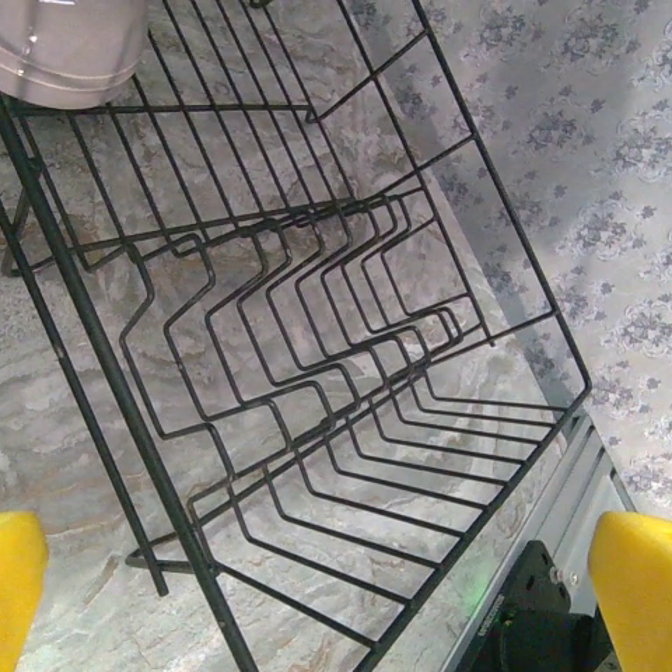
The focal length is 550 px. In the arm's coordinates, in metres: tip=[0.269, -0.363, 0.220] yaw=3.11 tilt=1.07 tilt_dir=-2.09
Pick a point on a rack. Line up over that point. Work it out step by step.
Rack: at (291, 279)
Where the gripper would land: (13, 575)
Error right in the image: about 0.141 m
Error up in the image: about 0.199 m
Image right, in the arm's axes = (cos(yaw), sin(yaw)) = (cos(3.11), sin(3.11)) = (-1.000, 0.032)
Image up, in the arm's axes = (-sin(yaw), cos(yaw)) = (-0.032, -1.000)
Move = error right * image right + error up * image up = 0.141 * (-1.000, 0.032) + 0.199 * (-0.032, -1.000) = (-0.147, -0.194) m
New position = tip + move = (0.269, -0.363) + (-0.147, -0.194) = (0.122, -0.557) m
Length of the move = sqrt((-0.147)^2 + (-0.194)^2) = 0.243 m
Lined up before moving (within 0.02 m)? 0.243 >= 0.02, so no
